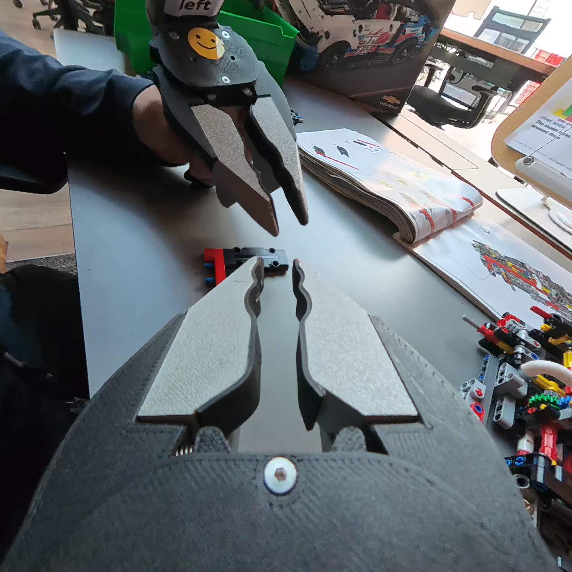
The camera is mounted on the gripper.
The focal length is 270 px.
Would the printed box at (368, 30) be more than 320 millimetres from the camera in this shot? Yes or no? Yes
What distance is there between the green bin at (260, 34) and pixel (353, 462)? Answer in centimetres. 61.6 centimetres
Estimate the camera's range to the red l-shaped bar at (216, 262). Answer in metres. 0.222 metres
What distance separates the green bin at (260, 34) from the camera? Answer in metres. 0.462 metres
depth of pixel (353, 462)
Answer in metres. 0.052 metres
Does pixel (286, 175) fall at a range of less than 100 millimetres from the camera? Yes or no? No
